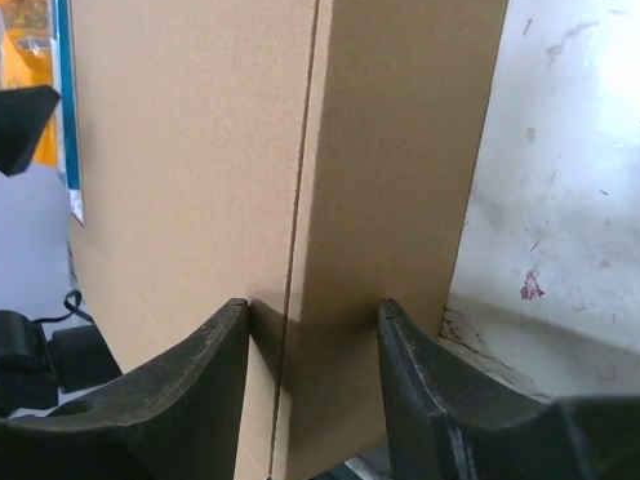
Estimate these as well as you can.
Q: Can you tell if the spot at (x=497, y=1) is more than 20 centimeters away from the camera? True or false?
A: false
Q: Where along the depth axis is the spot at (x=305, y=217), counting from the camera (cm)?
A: 12 centimeters
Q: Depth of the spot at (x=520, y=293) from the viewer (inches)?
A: 6 inches
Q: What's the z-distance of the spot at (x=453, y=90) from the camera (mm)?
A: 137 millimeters
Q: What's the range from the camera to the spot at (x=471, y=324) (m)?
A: 0.16 meters
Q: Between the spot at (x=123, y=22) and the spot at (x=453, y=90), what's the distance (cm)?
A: 15 centimeters
